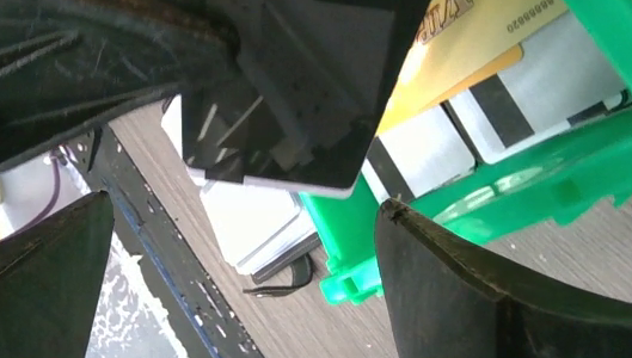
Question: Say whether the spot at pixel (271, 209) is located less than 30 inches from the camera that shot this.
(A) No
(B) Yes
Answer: B

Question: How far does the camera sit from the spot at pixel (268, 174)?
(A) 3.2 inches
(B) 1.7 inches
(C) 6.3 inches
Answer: C

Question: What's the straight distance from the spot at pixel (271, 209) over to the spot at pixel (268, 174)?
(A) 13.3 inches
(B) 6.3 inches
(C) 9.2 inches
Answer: B

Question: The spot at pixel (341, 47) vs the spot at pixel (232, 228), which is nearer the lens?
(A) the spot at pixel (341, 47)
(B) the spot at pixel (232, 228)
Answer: A

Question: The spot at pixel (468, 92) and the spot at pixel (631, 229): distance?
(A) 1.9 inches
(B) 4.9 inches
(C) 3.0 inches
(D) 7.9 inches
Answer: C

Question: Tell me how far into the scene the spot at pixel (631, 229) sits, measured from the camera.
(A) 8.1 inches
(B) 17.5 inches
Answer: A

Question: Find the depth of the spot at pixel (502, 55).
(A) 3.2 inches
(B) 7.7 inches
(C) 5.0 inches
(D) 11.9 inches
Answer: B

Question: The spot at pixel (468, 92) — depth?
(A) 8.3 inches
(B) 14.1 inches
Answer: A

